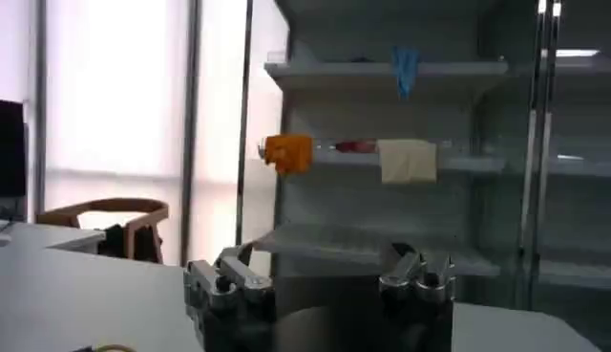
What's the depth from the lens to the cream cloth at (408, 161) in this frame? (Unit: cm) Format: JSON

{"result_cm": 112.2}

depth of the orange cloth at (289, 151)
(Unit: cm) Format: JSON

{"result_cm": 119.2}

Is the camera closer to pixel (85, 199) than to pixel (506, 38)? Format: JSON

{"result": false}

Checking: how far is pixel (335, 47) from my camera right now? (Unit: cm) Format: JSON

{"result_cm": 156.8}

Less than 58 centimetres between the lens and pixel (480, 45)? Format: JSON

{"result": false}

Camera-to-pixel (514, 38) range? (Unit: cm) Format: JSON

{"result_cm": 108.7}

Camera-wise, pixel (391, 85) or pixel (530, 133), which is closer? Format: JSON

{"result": "pixel (530, 133)"}

